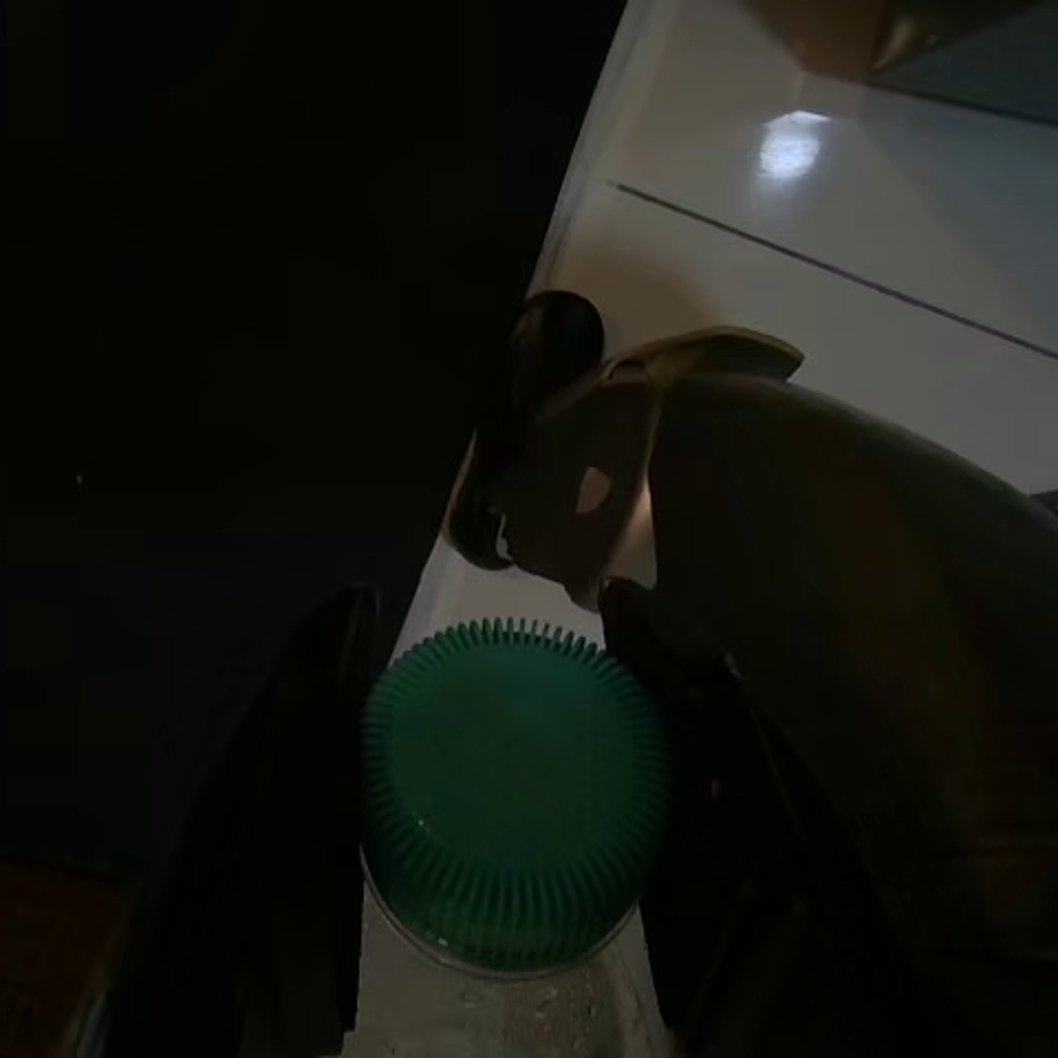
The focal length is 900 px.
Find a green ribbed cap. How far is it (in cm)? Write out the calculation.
Position in the image: (514, 754)
Opposite edges: (516, 624), (516, 970)
Size in pixels = 970 − 624 = 346 px
Real size ≈ 3.2 cm
Depth = focal length × real size / size in pixels = 900 × 3.2 / 346 = 8.3 cm
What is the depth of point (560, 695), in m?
0.088
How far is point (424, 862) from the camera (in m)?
0.077
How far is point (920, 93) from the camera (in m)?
0.562
